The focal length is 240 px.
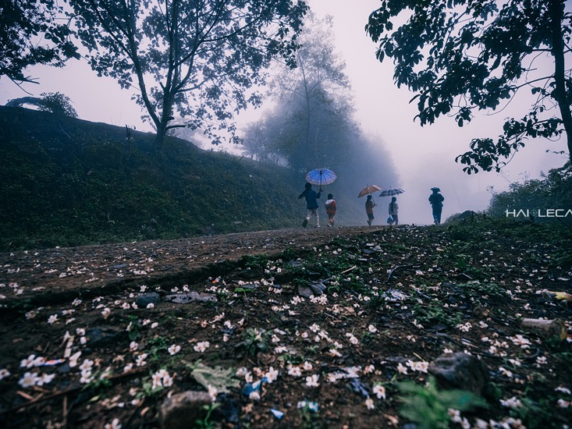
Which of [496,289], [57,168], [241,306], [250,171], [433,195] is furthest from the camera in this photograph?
[250,171]

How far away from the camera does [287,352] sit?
8.85ft

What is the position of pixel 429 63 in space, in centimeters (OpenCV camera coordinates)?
(452, -478, 784)

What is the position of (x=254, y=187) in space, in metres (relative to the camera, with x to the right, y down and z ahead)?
(-3.05, -2.59, 23.18)

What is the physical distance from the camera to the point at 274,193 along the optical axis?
25423 millimetres

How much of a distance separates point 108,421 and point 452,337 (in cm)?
369

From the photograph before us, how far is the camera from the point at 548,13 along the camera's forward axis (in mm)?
7806

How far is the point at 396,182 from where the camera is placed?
66.3 meters

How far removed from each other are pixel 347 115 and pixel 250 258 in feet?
144

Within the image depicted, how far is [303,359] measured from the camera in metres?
2.61

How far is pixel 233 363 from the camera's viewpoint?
2463 millimetres

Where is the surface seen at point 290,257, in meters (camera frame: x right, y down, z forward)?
(0.09, 0.98, 5.48)

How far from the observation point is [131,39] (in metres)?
14.0

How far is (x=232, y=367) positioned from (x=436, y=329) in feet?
8.85

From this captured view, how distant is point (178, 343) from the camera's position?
262 centimetres

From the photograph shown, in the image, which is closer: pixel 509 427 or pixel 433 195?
pixel 509 427

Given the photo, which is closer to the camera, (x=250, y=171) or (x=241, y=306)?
(x=241, y=306)

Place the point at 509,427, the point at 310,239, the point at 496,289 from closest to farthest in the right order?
the point at 509,427 → the point at 496,289 → the point at 310,239

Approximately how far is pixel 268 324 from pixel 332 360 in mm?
928

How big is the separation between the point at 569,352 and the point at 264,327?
11.3 feet

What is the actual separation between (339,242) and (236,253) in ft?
9.27

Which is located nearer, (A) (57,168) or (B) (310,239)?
(B) (310,239)

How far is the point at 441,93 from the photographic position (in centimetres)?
730
